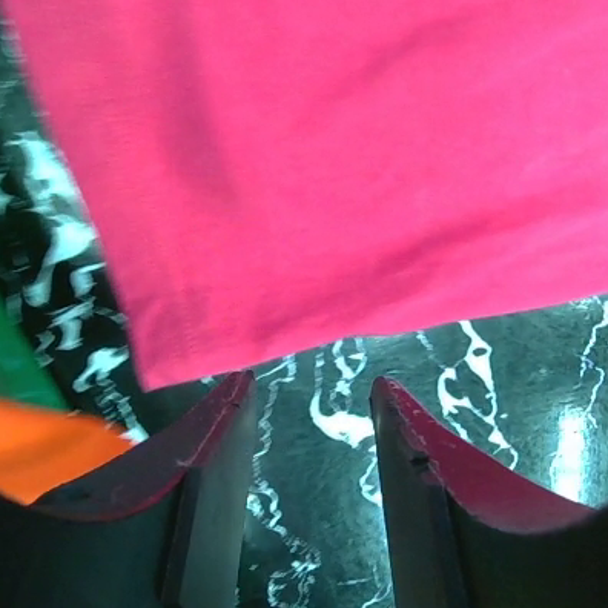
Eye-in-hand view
- end effector to the cloth near x=330, y=138 axial (inches): 3.6
